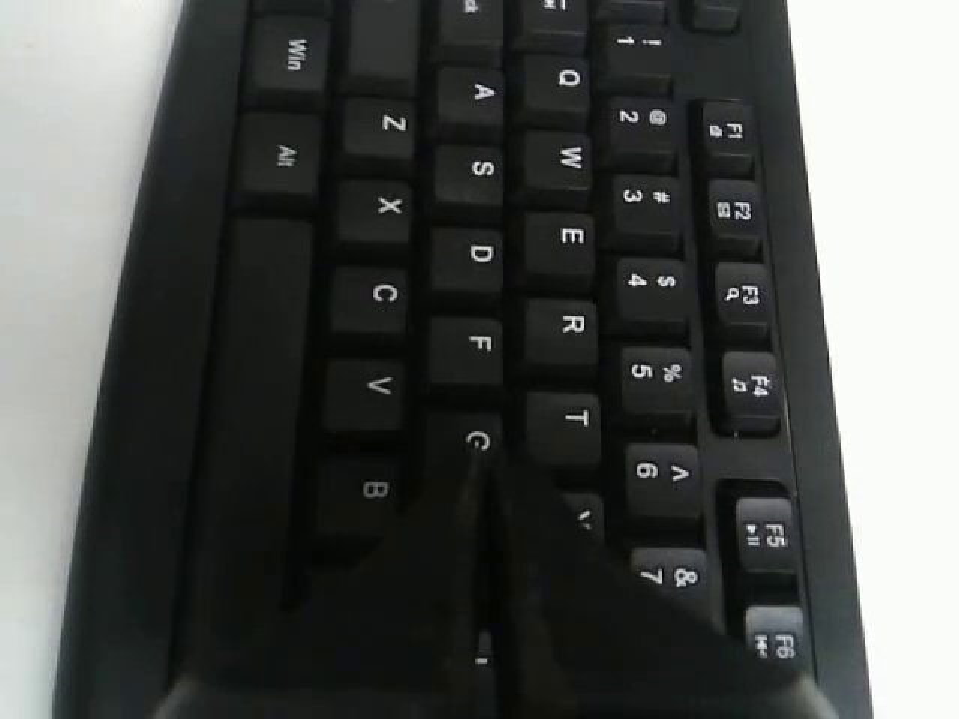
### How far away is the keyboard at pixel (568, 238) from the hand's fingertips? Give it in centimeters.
6.4 centimeters

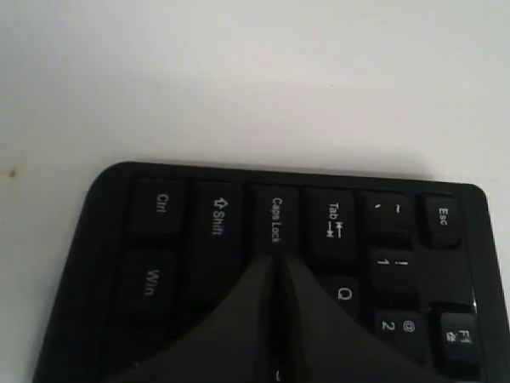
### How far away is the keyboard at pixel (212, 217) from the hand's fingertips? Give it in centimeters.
3.6 centimeters

